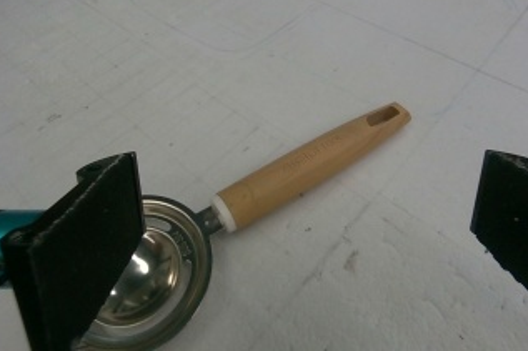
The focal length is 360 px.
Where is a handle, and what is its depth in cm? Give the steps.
Location: (315, 165)
Endpoints: (301, 145), (322, 182)
Span in pixels = sqrt((322 - 301)**2 + (182 - 145)**2) = 43 px
Real span ~ 2.2 cm
Distance = focal length * real span / span in pixels = 360 * 2.2 / 43 = 18.4 cm
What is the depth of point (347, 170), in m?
0.195
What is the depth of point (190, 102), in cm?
23.1
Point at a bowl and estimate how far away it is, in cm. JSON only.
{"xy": [144, 280], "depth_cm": 14.9}
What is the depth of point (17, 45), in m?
0.277
